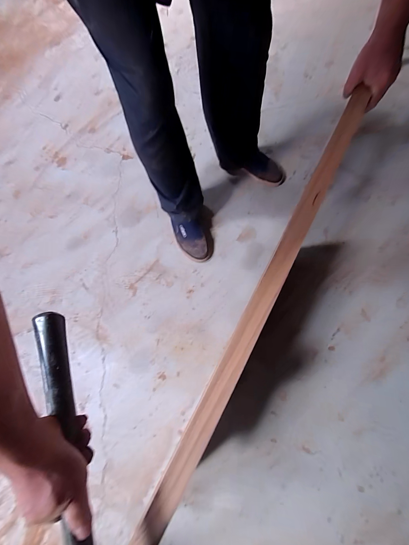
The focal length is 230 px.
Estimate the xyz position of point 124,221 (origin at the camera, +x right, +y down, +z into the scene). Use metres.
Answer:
(-0.296, -0.186, 0.894)

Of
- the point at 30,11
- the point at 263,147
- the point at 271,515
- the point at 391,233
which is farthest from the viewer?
the point at 30,11

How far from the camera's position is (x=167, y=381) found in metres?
0.70

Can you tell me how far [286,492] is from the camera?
22.55 inches

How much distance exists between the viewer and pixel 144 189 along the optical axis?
3.038 ft

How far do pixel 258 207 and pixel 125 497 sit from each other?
98.3 centimetres

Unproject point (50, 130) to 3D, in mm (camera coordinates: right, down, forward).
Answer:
(-659, -606, 1069)

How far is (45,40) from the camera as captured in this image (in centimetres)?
127.9

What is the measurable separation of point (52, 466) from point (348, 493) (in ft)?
2.46

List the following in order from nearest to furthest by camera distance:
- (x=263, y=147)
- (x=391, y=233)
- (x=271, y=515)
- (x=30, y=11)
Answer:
(x=271, y=515), (x=391, y=233), (x=263, y=147), (x=30, y=11)

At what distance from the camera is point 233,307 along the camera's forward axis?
2.449ft

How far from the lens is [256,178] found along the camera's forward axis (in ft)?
2.84

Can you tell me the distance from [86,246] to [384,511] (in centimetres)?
120.0

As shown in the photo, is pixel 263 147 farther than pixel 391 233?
Yes

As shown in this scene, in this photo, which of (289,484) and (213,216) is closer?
(289,484)

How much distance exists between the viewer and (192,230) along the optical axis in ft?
2.61

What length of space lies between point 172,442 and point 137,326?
0.36 metres

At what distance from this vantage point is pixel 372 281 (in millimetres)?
728

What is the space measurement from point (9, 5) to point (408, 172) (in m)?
2.13

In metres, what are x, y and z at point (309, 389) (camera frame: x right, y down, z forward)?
(0.314, 0.350, 0.640)

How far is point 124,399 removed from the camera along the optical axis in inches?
27.28

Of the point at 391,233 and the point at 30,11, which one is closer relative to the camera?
the point at 391,233

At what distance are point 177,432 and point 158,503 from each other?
359 millimetres
